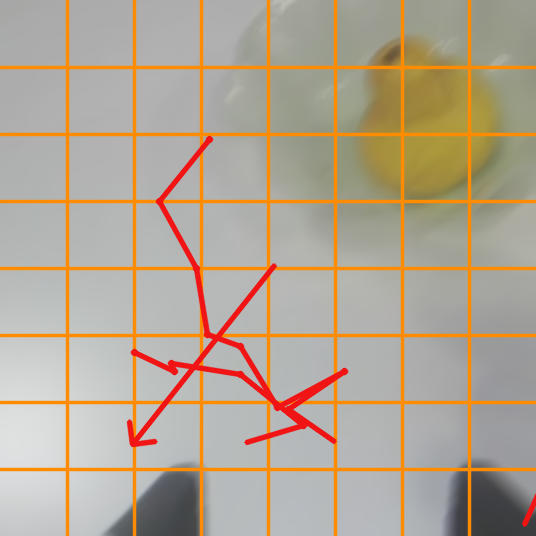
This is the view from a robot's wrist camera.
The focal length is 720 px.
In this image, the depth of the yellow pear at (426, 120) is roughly 14 inches.
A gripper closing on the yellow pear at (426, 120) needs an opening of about 3 inches.
